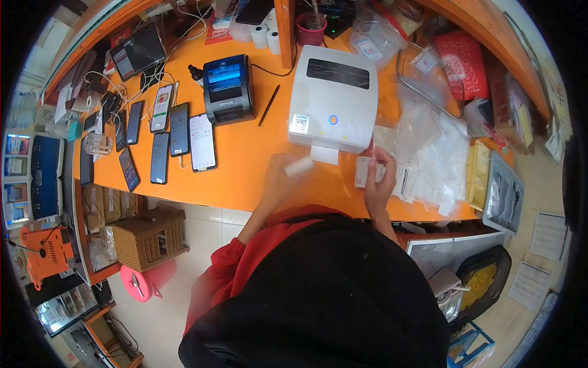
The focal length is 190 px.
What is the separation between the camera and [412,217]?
47.9 centimetres

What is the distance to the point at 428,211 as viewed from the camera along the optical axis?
47.2 centimetres

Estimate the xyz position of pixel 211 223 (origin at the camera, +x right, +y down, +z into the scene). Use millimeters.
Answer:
(-589, 303, 1315)

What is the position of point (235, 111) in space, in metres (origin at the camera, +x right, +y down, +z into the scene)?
(-0.141, -0.183, 0.452)

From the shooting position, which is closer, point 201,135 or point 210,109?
point 210,109

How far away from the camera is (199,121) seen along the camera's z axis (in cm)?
49.2

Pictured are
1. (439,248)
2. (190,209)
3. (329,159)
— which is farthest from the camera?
(190,209)

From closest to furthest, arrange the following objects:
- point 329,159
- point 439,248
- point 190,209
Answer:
point 329,159
point 439,248
point 190,209

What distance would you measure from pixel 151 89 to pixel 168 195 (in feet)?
1.32

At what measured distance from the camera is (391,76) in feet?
1.56

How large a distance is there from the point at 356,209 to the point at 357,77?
1.069 ft

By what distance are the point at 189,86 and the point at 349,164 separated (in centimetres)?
56.2

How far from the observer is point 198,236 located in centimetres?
129.6

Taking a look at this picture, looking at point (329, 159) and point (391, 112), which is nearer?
point (329, 159)

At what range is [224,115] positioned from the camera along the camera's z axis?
45.8cm

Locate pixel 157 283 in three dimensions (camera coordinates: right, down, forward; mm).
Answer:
(-994, 756, 1011)

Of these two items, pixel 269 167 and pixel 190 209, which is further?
pixel 190 209

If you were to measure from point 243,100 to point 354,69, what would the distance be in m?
0.27

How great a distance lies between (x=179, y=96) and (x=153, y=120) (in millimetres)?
120

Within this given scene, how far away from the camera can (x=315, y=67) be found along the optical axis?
1.062ft

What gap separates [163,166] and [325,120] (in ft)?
1.62

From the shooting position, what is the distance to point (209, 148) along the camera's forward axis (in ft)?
1.61

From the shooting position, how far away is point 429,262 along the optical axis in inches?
17.94
